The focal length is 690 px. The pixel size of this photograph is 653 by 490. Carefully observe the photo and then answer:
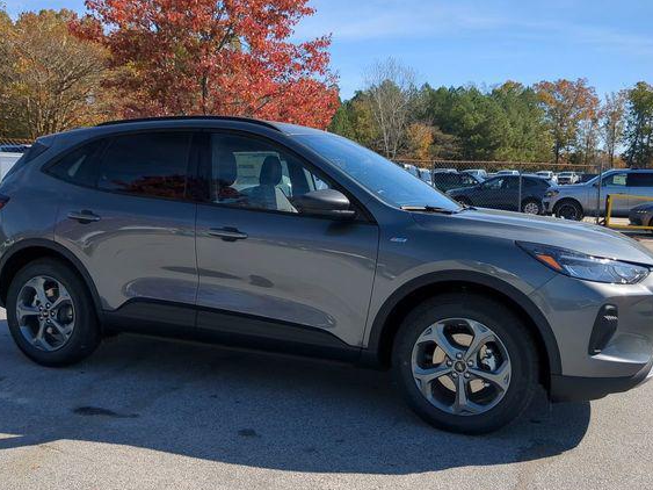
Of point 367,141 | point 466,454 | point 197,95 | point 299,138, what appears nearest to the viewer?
point 466,454

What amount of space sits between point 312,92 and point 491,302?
41.2ft

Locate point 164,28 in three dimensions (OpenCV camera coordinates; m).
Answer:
(-3.34, -4.44, 14.35)

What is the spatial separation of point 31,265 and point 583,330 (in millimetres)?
3831

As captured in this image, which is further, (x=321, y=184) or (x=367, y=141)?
(x=367, y=141)

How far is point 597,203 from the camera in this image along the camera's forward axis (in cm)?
1807

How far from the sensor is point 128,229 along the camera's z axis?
470cm

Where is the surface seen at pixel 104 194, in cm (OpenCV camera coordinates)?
(-156, -35, 488)

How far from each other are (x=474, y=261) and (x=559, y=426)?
118 centimetres

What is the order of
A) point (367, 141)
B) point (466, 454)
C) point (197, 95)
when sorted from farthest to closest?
point (367, 141) → point (197, 95) → point (466, 454)

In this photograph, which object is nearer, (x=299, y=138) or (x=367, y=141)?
(x=299, y=138)

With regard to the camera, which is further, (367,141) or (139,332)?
(367,141)

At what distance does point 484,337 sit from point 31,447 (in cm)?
253

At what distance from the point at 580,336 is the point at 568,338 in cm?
6

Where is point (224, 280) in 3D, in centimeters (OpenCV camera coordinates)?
(-65, 22, 440)

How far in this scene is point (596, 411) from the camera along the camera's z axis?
4384mm

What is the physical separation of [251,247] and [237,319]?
467 millimetres

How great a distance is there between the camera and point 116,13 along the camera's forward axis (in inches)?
557

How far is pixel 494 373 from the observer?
12.6ft

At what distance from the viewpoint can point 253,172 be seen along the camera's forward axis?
4523 millimetres

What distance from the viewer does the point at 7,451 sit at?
3.65m

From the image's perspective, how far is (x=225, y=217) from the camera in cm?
444

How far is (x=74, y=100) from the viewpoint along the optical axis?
2891 centimetres
